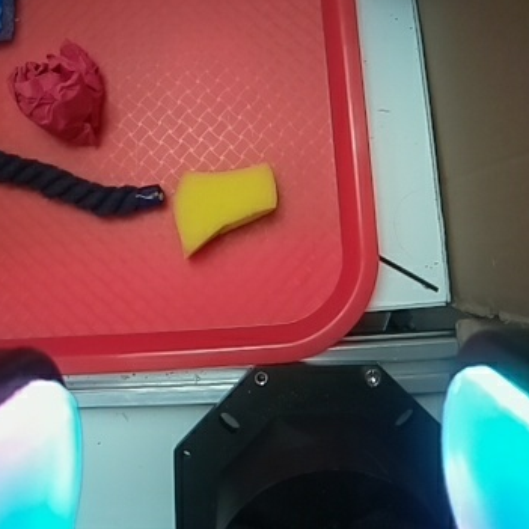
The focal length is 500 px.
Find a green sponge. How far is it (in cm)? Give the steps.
Position in the image: (223, 204)
Edge pixels: (175, 221), (272, 170)
Apparent span = √((272 - 175)² + (221 - 170)²) = 110 px
True span ≈ 6.1 cm
Depth = focal length × true span / apparent span = 500 × 6.1 / 110 = 27.7 cm
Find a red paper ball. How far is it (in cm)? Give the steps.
Position in the image: (64, 94)
Edge pixels: (44, 59), (89, 144)
Apparent span = √((89 - 44)² + (144 - 59)²) = 96 px
True span ≈ 5.3 cm
Depth = focal length × true span / apparent span = 500 × 5.3 / 96 = 27.6 cm
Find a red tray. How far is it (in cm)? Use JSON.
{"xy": [345, 58], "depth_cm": 28.8}
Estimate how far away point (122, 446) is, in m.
0.28
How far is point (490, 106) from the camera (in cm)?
23.3
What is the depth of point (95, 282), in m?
0.29
